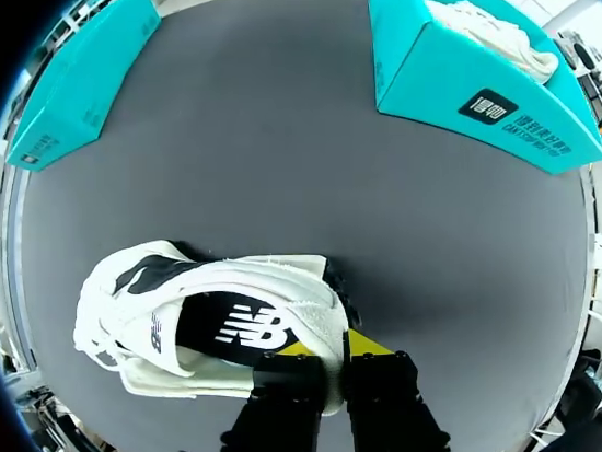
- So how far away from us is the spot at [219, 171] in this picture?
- 230 millimeters, roughly.
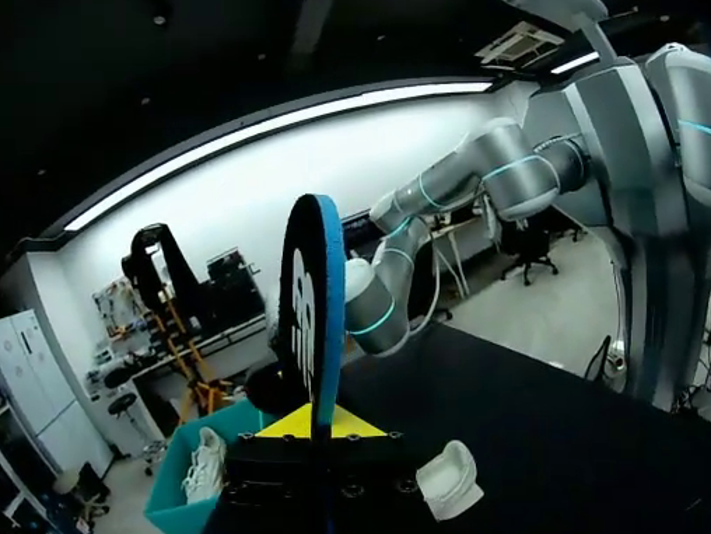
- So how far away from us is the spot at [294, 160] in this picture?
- 3161 millimeters, roughly.
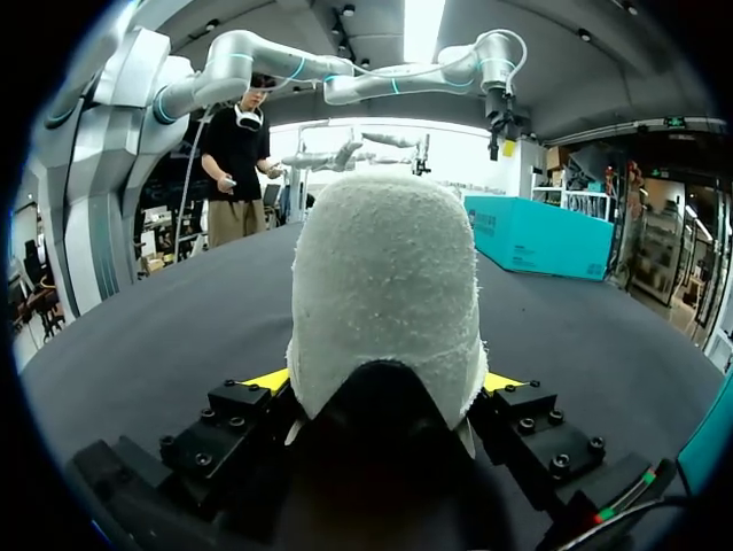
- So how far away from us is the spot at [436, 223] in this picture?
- 67 millimeters, roughly.
